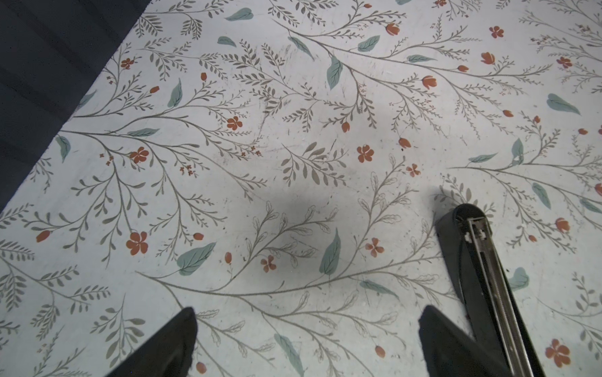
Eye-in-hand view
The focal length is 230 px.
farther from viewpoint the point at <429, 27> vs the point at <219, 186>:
point at <429, 27>
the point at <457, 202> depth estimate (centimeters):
19.4
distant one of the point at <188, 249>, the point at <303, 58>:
point at <303, 58>
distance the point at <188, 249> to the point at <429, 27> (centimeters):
32.8
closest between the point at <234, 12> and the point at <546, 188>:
point at <546, 188>
